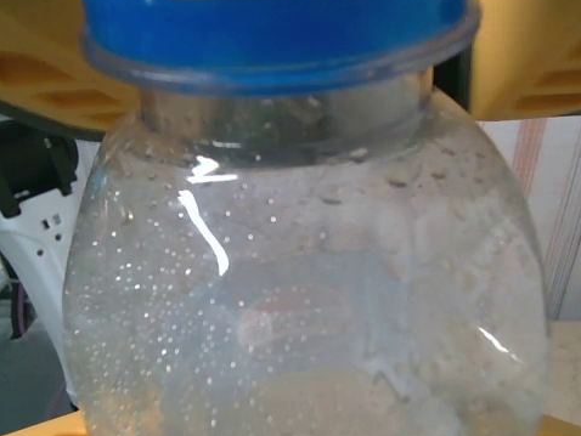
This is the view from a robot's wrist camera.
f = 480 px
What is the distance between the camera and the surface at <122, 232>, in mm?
56 millimeters
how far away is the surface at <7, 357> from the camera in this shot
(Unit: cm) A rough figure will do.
71 centimeters
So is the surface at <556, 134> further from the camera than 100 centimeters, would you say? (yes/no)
no
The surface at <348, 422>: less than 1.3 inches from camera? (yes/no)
no
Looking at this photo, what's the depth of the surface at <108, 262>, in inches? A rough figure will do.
2 inches
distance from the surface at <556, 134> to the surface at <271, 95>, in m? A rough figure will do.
0.75 meters
